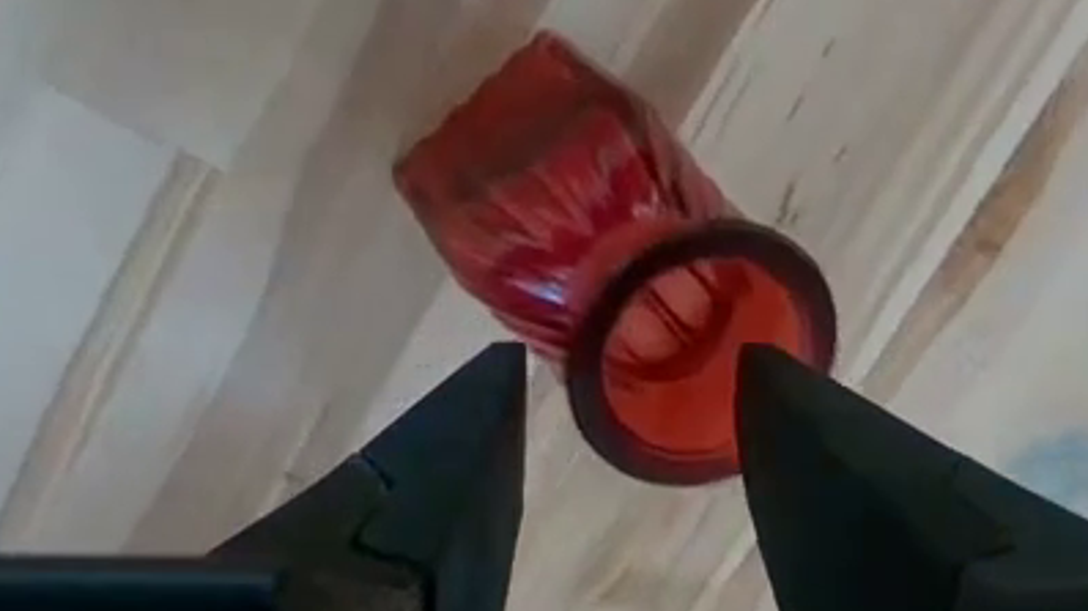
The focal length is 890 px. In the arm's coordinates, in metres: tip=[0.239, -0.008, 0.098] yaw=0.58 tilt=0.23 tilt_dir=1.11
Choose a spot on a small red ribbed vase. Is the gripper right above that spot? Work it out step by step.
Small red ribbed vase: pixel (590, 234)
Going straight down, the gripper lands at: (619, 350)
Error right in the image ≈ 0.000 m
Error up in the image ≈ 0.012 m
Image right, in the arm's axes = (cos(yaw), sin(yaw)) = (cos(0.58), sin(0.58)) = (0.836, 0.548)
Image up, in the arm's axes = (-sin(yaw), cos(yaw)) = (-0.548, 0.836)
Move = error right × image right + error up × image up = 0.000 × (0.836, 0.548) + 0.012 × (-0.548, 0.836) = (-0.007, 0.010) m
Target = tip + move = (0.239, -0.008) + (-0.007, 0.010) = (0.232, 0.002) m
Length of the move = √((-0.007)² + 0.010²) = 0.012 m
Lined up (within 0.02 m)? 0.012 < 0.02, so yes
